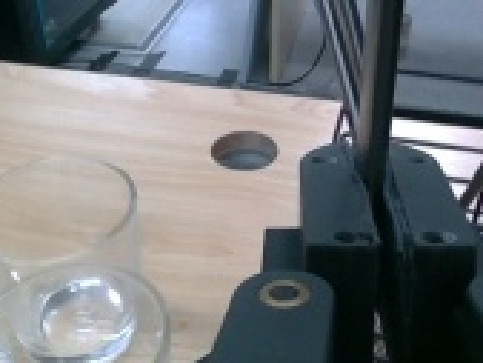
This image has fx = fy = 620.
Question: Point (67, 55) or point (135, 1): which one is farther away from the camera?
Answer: point (135, 1)

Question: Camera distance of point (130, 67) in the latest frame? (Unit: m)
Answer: 1.915

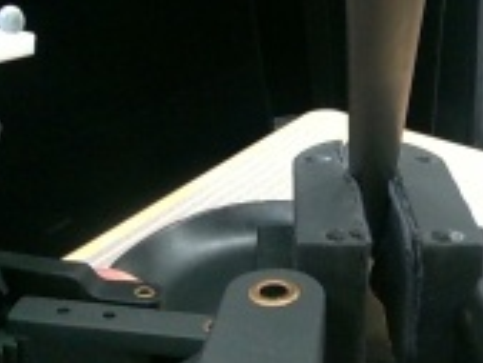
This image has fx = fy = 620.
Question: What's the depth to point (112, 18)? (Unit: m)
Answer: 1.239

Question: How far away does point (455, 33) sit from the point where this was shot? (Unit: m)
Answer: 1.411

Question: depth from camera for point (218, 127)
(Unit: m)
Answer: 1.522

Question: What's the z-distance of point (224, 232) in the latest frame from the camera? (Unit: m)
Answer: 0.466

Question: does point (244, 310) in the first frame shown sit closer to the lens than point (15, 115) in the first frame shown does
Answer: yes

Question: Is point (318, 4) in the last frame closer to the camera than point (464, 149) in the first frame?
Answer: no

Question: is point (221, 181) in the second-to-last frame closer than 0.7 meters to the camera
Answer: yes

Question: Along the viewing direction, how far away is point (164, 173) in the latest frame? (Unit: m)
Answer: 1.457

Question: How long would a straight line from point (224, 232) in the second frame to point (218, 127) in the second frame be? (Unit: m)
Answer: 1.071

